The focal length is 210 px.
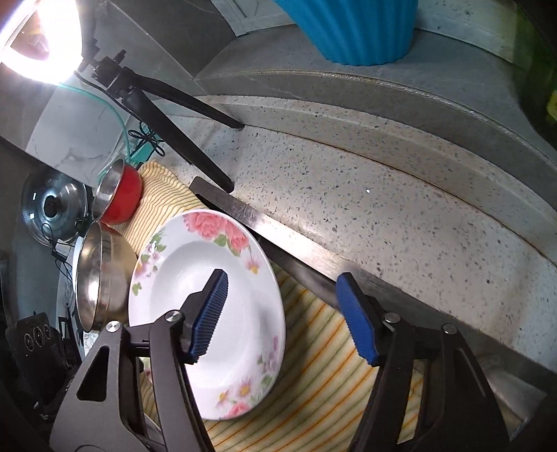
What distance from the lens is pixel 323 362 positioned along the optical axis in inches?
4.74

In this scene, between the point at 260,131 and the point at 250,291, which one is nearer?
the point at 250,291

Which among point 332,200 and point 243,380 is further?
point 332,200

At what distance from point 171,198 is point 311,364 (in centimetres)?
24.0

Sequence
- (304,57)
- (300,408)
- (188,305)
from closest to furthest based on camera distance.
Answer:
(188,305) → (300,408) → (304,57)

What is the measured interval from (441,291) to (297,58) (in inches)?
8.80

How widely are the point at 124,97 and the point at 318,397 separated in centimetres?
30.6

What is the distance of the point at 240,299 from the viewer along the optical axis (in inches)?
6.15

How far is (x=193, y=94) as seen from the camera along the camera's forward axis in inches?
11.33

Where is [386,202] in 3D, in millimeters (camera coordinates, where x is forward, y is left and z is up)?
(163, -88, 21)

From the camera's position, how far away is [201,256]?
0.603 feet

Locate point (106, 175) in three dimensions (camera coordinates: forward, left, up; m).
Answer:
(0.290, 0.311, 0.096)

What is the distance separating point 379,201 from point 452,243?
0.071m

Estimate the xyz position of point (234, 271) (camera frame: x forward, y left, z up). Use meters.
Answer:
(0.162, 0.035, -0.033)

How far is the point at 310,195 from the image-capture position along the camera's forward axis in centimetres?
19.6

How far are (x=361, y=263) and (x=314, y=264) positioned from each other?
0.038m

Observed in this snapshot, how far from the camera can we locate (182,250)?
0.192 metres

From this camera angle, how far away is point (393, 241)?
152mm

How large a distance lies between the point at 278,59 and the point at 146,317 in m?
0.290

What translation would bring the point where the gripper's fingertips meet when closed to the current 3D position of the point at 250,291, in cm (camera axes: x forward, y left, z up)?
(2.1, 2.2, -0.8)

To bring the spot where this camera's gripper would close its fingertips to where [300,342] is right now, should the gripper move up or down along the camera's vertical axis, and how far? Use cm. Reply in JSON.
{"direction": "down", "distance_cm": 4.2}

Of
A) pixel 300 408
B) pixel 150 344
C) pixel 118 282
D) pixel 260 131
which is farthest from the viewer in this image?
pixel 260 131

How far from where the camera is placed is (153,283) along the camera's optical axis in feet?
0.644

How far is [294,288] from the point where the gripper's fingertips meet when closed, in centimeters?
2.9

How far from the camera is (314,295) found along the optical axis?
0.148 m

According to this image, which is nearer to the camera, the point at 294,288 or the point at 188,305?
the point at 188,305

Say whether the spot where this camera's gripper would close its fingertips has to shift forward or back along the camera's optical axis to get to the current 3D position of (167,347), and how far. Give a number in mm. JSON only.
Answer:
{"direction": "back", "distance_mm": 71}
